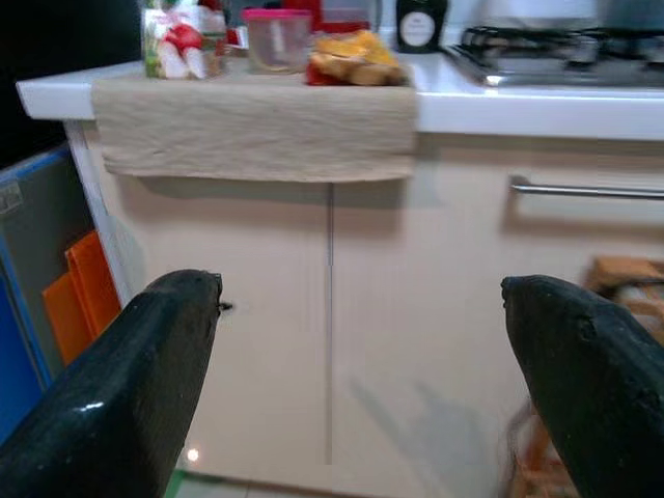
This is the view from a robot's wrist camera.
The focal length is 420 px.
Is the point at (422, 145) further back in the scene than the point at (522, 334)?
yes
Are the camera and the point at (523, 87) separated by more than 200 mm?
yes
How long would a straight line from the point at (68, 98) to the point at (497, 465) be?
739 mm
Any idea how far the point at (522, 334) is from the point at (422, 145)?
343 mm
